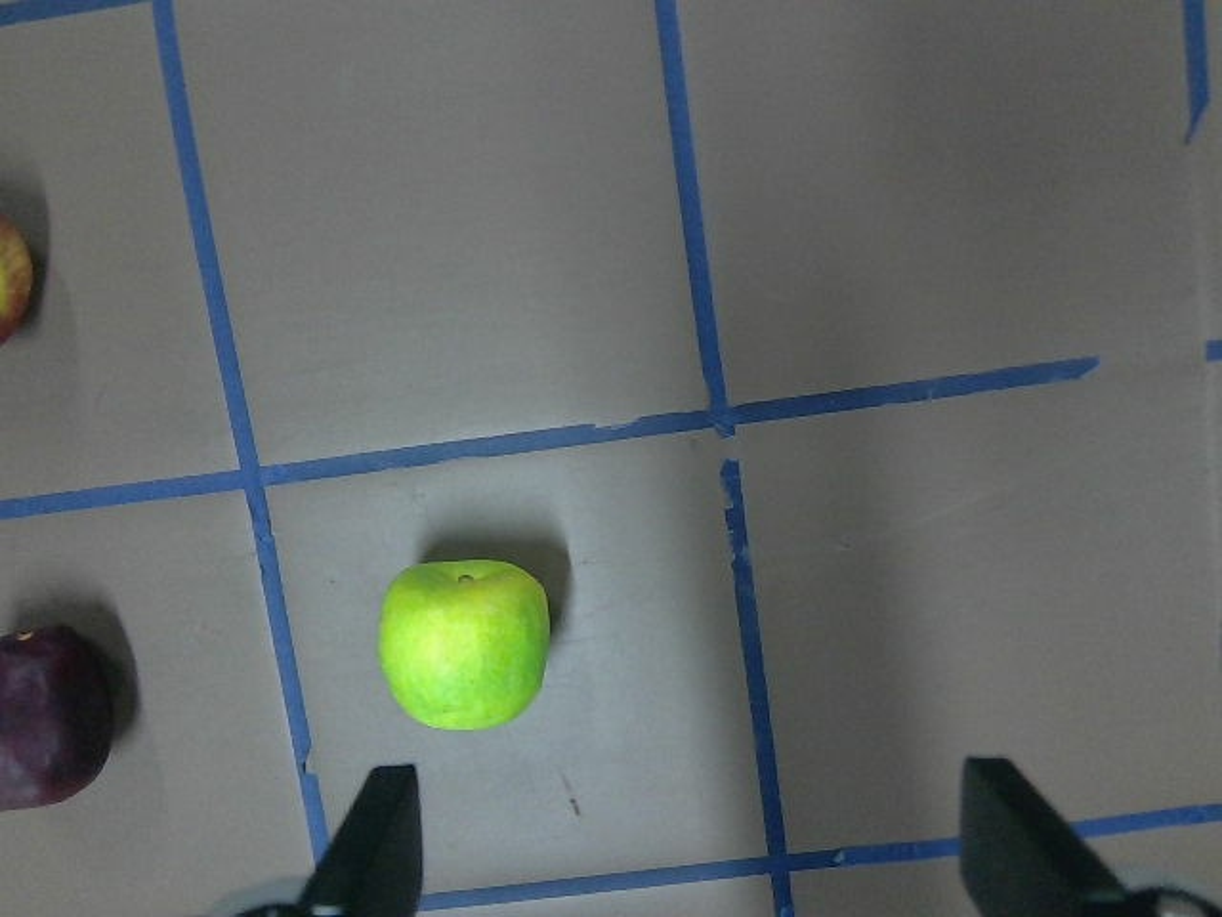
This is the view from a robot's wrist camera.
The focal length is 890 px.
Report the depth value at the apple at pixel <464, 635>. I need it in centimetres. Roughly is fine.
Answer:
38 cm.
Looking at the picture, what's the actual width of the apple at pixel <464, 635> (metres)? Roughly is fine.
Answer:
0.07 m.
